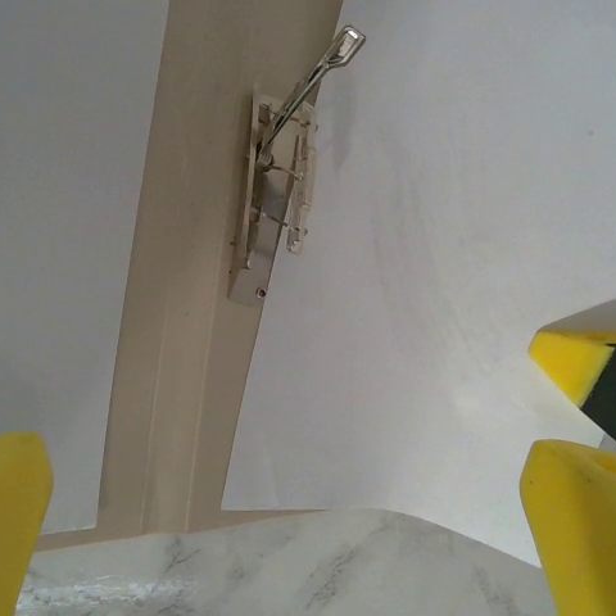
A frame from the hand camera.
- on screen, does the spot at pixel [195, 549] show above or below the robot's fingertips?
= below
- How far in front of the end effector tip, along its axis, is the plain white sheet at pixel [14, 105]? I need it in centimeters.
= 11.9
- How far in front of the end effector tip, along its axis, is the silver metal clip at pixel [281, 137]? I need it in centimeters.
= 18.1
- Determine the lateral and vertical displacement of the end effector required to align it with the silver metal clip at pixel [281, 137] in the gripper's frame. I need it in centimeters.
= 0.4 to the left and 2.4 up
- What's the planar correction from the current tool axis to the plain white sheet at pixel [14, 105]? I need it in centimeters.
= 9.8 to the left and 4.7 up
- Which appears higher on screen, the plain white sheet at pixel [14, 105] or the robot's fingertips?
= the plain white sheet at pixel [14, 105]
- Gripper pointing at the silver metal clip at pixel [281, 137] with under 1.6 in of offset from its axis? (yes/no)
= yes
